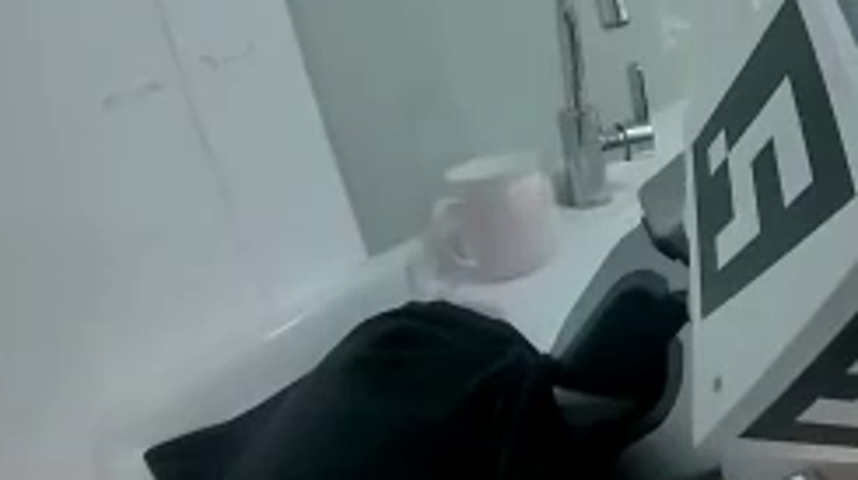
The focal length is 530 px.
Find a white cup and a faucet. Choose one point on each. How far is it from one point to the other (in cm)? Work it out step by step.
White cup: at (488, 225), depth ≈ 43.5 cm
Faucet: at (590, 138), depth ≈ 55.7 cm
Gap in the image plane ≈ 14.8 cm
Depth gap = 55.7 − 43.5 = 12.2 cm
Total distance = √(gap in the image plane² + depth gap²) = √(14.8² + 12.2²) = 19.2 cm
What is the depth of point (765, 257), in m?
0.088
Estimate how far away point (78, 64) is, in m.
0.278
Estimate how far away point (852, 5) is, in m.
0.083
